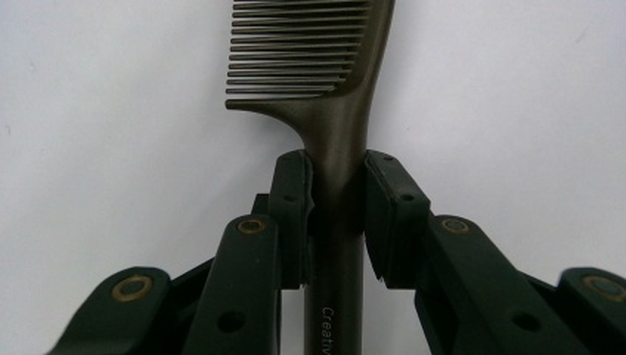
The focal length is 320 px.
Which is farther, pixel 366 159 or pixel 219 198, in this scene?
pixel 219 198

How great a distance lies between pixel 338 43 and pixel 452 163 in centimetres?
6.2

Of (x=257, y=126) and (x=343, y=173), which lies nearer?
(x=343, y=173)

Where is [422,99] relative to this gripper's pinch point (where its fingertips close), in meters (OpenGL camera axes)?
(0.031, 0.036, -0.008)

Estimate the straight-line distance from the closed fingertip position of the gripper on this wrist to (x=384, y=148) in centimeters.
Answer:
2.5

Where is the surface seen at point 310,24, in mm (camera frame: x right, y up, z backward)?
(0, 47, -98)

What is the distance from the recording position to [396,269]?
80 mm

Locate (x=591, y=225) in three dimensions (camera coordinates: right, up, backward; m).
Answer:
(0.106, -0.018, -0.120)

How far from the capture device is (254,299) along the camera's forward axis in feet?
0.17

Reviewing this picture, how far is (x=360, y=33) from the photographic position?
0.314 ft

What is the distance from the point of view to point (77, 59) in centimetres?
12.1

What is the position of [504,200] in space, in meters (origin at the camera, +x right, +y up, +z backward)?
(0.073, -0.009, -0.120)

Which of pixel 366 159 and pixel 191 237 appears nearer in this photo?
pixel 366 159

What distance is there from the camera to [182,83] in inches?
4.76

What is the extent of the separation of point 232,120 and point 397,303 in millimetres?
94

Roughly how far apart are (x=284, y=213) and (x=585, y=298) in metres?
0.06

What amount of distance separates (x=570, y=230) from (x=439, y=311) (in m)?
0.09

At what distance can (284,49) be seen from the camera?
98mm

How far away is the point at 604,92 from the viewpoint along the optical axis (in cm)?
11.9

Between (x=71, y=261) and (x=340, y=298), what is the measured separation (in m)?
0.10

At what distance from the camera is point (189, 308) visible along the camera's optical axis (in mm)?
64

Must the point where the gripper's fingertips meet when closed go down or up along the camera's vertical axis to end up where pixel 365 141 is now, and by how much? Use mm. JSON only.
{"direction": "up", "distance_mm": 18}

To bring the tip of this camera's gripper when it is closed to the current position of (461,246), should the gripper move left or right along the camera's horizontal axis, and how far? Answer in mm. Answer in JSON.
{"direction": "right", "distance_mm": 20}

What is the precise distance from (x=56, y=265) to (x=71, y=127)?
0.05 metres

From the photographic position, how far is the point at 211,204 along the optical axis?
122mm
